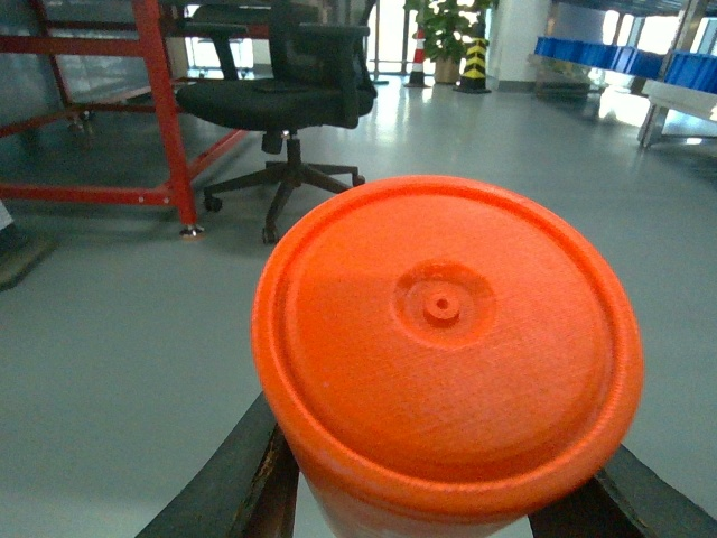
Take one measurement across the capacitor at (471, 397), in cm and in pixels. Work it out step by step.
True span ≈ 5.0 cm
Edge pixels: (365, 185), (529, 513)
Apparent span = sqrt((529 - 365)^2 + (513 - 185)^2) = 367 px
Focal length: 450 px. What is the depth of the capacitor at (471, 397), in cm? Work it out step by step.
Depth = focal length * true span / apparent span = 450 * 5.0 / 367 = 6.1 cm
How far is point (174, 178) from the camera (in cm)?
136.4
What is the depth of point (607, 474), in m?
0.067
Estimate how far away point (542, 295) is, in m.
0.062
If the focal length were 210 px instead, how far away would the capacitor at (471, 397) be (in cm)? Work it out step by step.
Depth = focal length * true span / apparent span = 210 * 5.0 / 367 = 2.9 cm
